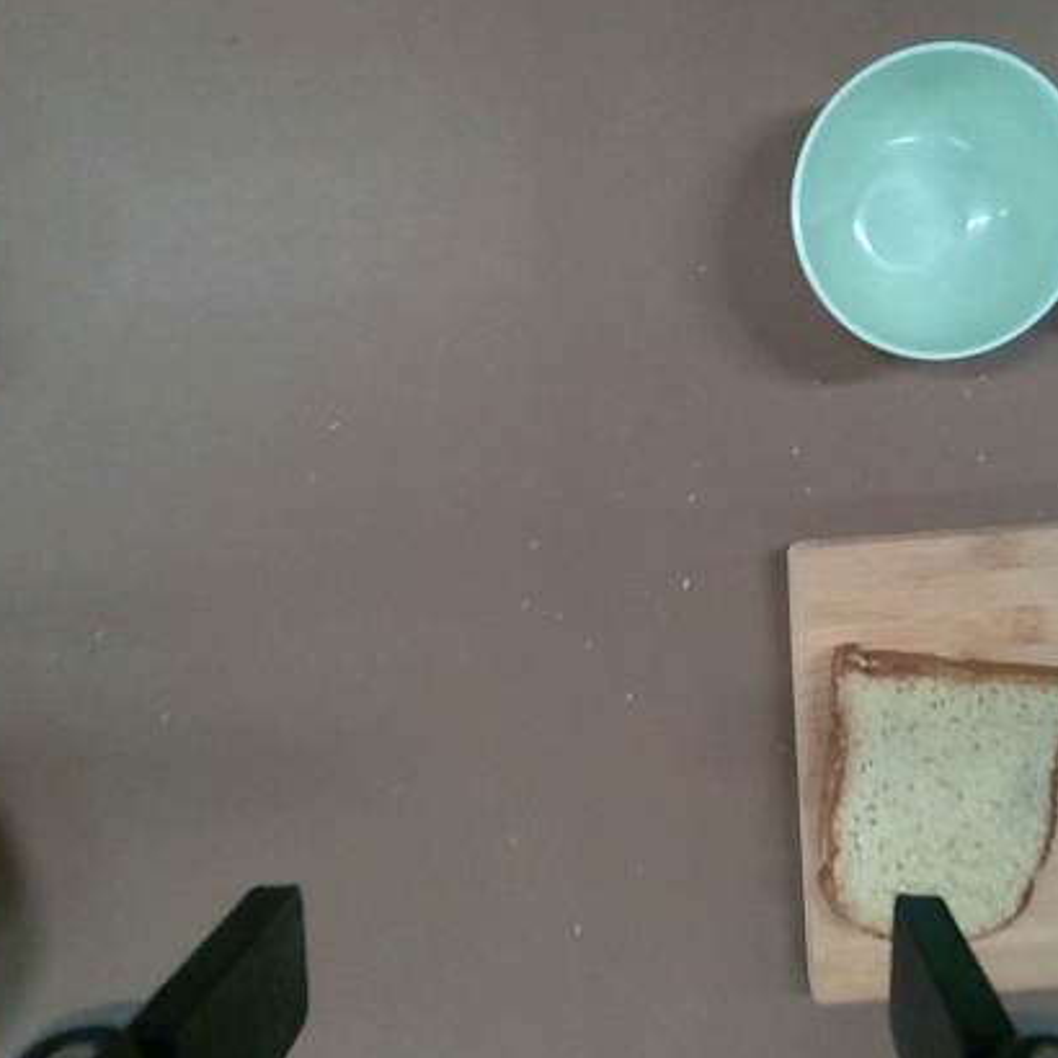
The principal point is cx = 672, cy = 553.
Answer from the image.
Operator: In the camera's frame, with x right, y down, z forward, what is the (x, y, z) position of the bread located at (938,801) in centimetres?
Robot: (12.5, 11.6, 46.8)
